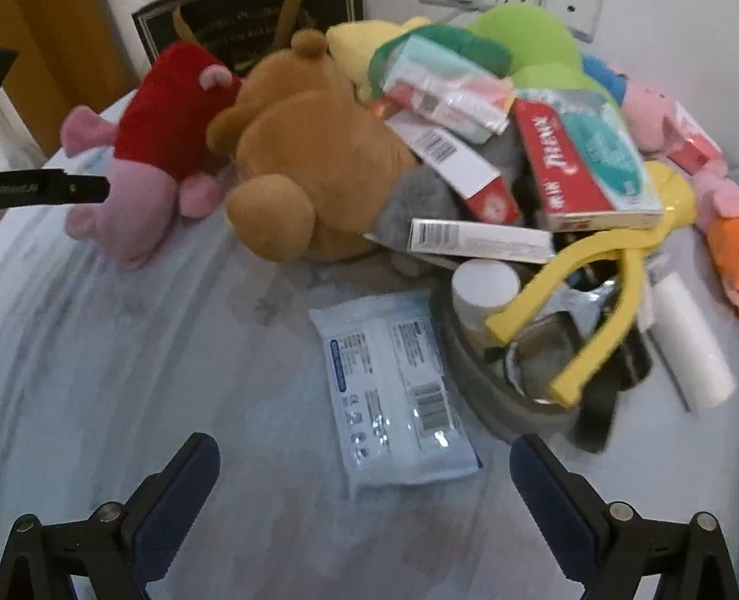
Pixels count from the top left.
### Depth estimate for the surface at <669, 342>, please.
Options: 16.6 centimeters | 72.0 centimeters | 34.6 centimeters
16.6 centimeters

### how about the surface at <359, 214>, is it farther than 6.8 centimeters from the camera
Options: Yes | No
Yes

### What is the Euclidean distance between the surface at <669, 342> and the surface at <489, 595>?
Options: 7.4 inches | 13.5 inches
7.4 inches

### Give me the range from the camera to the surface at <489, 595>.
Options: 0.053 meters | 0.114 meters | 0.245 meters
0.114 meters

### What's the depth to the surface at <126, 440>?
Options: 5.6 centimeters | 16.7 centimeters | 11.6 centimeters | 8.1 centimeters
16.7 centimeters

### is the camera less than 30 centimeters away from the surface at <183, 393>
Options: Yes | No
Yes

